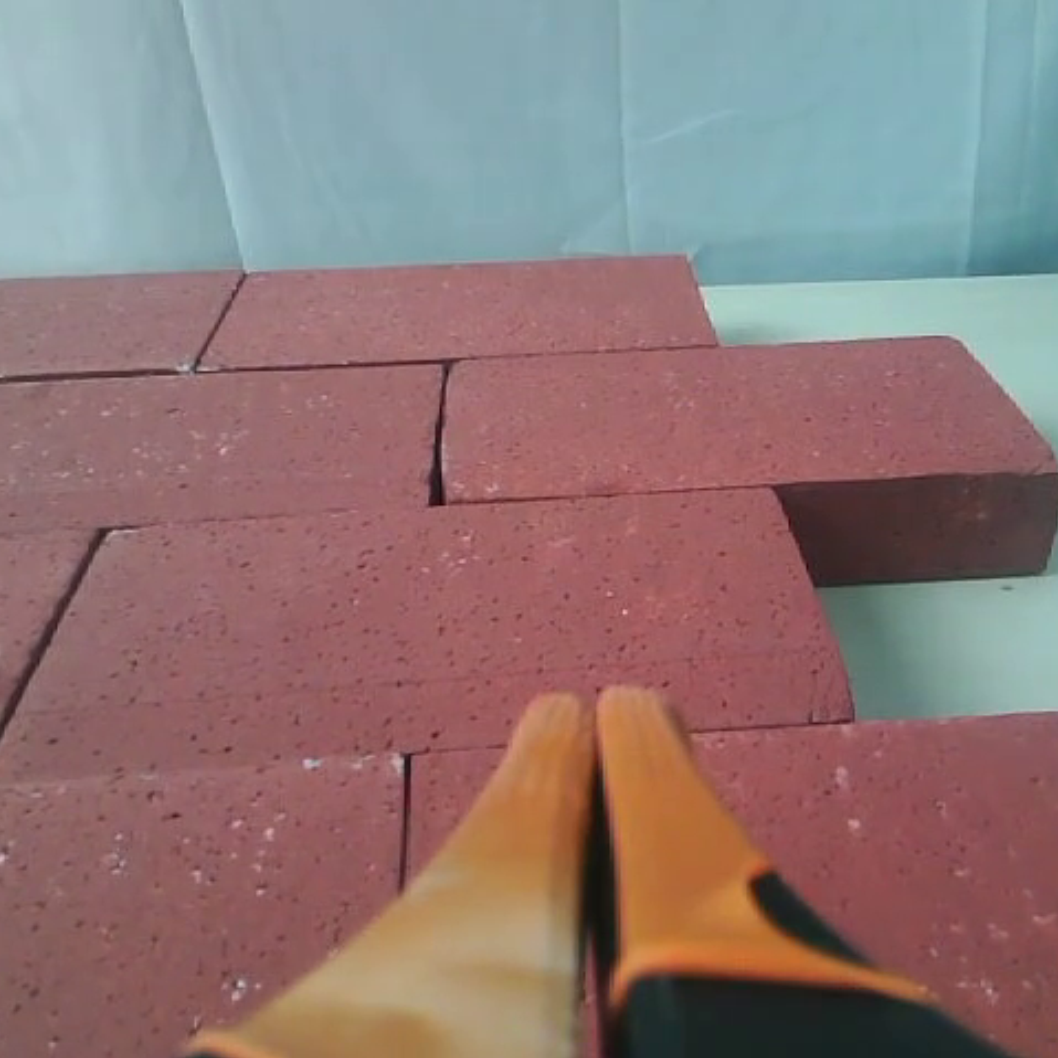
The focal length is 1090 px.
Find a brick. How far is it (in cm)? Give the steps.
Position in the image: (906, 464)
Opposite edges: (445, 480), (1052, 453)
Size in the image = √((1052 − 445)² + (480 − 453)²) = 608 px
Actual size ≈ 23.2 cm
Depth = focal length × actual size ÷ size in the image = 1090 × 23.2 ÷ 608 = 41.6 cm
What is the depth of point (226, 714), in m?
0.310
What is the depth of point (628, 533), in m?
0.379
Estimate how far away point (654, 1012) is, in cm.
6.3
